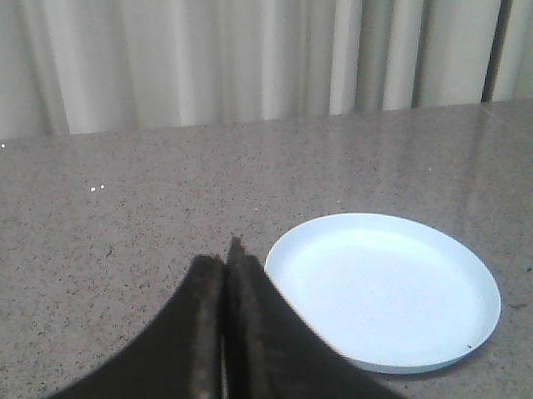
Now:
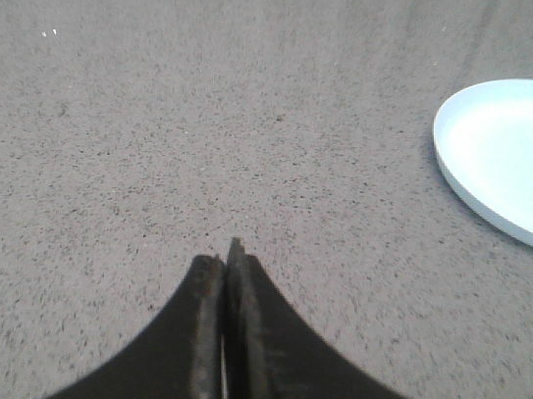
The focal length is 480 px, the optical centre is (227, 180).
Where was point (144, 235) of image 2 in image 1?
hidden
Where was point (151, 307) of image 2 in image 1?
out of view
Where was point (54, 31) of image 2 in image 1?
[101, 185]
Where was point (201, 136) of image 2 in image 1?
hidden
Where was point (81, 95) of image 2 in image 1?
[125, 237]
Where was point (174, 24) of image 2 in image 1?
[200, 174]
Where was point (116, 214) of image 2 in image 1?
hidden
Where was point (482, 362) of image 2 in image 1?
out of view
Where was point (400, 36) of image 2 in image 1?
[394, 175]
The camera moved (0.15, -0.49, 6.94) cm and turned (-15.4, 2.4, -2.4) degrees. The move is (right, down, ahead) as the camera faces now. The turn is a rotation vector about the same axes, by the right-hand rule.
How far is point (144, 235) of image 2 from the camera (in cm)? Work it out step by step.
Same point in image 1: hidden, so can't triangulate
Depth by eye ≈ 31.2 cm
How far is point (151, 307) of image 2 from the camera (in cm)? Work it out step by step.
Same point in image 1: out of view, so can't triangulate
Depth by eye ≈ 27.3 cm
